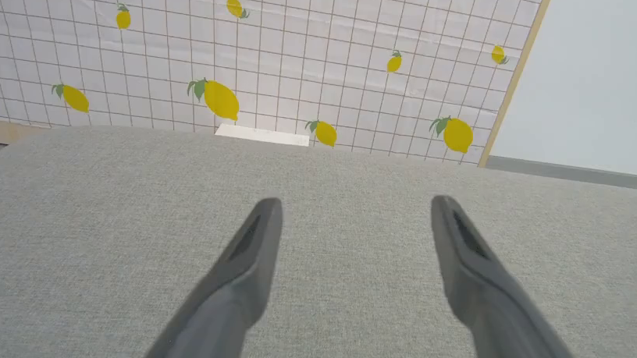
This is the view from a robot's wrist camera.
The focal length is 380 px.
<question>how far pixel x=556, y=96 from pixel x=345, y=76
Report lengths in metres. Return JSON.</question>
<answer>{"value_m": 0.617}</answer>
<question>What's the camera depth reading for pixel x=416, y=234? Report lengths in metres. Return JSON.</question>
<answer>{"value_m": 0.300}</answer>
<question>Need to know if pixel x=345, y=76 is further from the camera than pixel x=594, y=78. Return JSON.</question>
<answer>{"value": false}</answer>
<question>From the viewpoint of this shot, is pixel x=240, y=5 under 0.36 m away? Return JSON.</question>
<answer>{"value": false}</answer>
